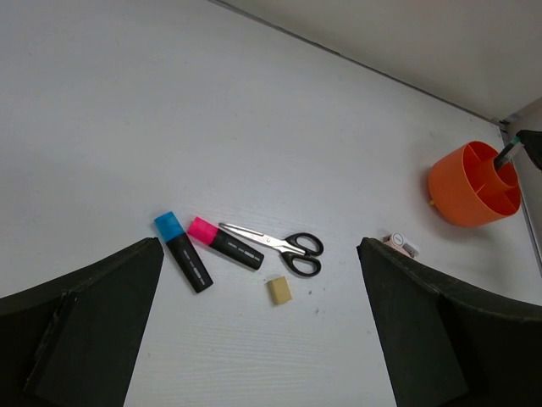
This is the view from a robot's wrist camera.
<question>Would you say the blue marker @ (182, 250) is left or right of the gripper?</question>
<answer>It's left for the blue marker @ (182, 250).</answer>
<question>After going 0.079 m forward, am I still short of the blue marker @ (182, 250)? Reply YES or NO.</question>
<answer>YES</answer>
